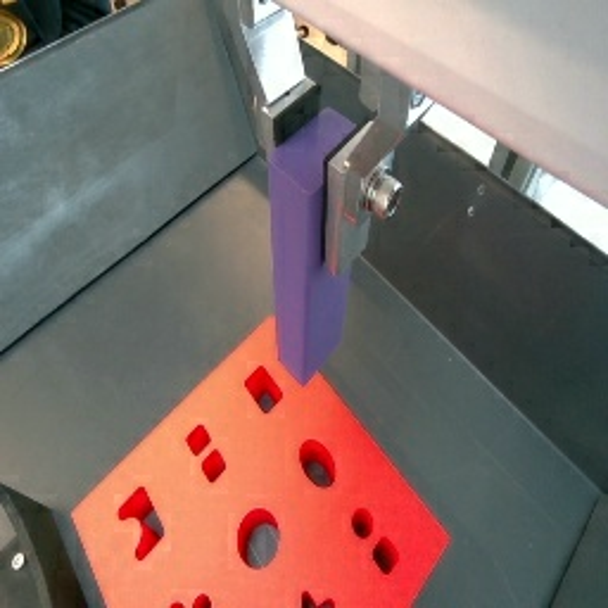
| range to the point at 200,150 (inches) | 21 |
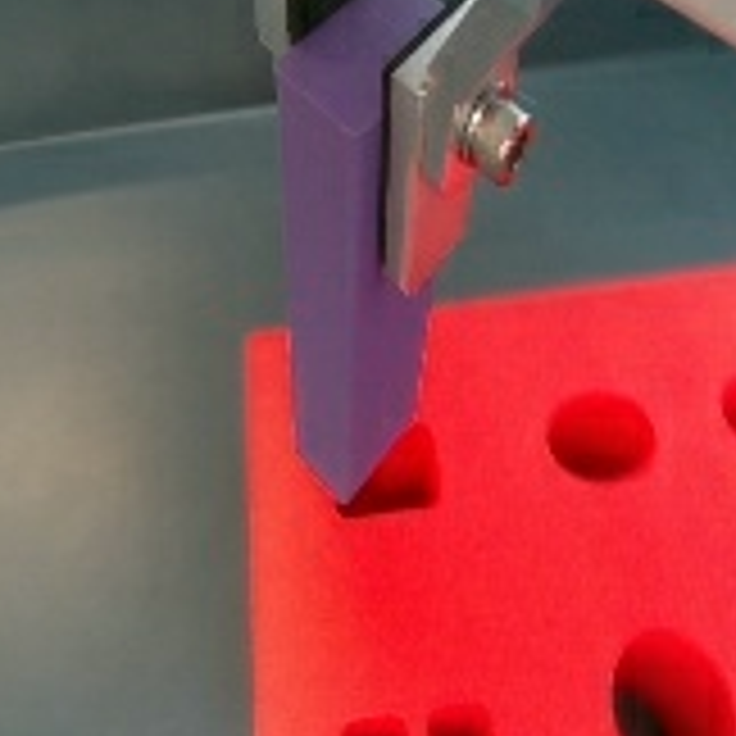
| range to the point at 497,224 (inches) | 14 |
